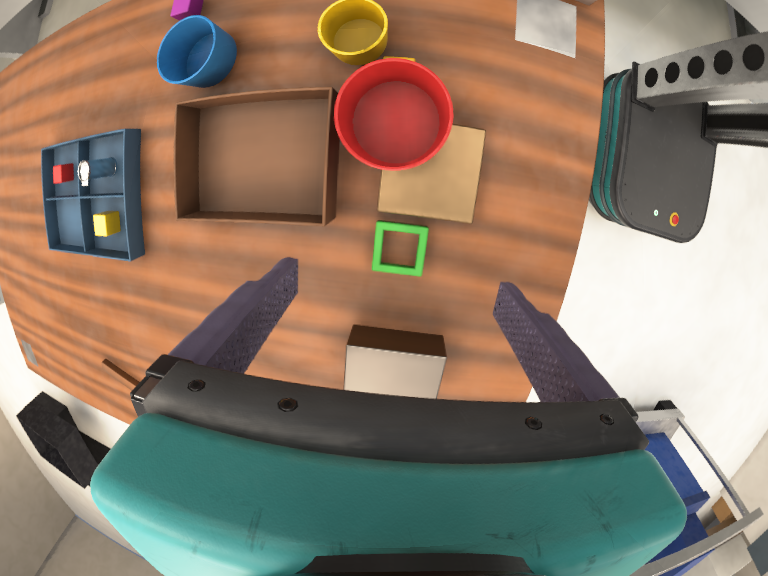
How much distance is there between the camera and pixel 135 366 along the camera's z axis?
16.63 inches

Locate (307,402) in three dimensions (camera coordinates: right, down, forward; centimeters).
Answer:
(-1.8, 2.6, 7.1)

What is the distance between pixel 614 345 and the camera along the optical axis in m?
1.279

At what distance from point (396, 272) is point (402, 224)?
48mm

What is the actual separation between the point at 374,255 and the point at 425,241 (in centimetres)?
5.1

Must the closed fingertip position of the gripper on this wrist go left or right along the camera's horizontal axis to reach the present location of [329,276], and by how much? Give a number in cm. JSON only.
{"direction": "left", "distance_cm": 6.6}

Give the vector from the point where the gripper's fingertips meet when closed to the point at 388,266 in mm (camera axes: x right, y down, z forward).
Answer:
(-5, -20, 114)

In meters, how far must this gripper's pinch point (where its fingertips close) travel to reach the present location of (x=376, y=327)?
0.155

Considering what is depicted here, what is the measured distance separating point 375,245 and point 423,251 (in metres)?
0.046

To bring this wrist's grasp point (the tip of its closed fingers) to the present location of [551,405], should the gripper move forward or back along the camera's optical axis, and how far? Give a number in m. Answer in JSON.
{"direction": "back", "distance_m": 0.131}

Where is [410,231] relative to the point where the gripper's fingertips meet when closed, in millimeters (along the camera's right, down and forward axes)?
(16, -53, 99)

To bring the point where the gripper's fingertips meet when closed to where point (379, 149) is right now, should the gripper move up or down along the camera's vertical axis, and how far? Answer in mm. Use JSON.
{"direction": "up", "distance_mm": 120}

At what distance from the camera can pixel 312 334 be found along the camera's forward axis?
0.368m

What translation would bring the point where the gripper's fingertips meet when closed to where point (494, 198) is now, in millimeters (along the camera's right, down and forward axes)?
(97, -86, 91)

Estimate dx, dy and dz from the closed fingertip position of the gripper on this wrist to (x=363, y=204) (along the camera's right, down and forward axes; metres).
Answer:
(-0.029, -0.080, 0.103)

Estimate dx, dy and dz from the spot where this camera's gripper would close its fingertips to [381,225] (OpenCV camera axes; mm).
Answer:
(-12, -58, 99)

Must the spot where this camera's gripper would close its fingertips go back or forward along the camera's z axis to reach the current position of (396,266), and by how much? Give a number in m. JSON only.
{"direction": "forward", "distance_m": 0.114}

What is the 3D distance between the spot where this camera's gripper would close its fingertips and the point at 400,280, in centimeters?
12.9

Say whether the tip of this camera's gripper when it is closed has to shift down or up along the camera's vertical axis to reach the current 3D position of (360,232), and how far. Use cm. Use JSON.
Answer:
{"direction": "up", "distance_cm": 5.4}

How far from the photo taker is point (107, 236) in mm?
338
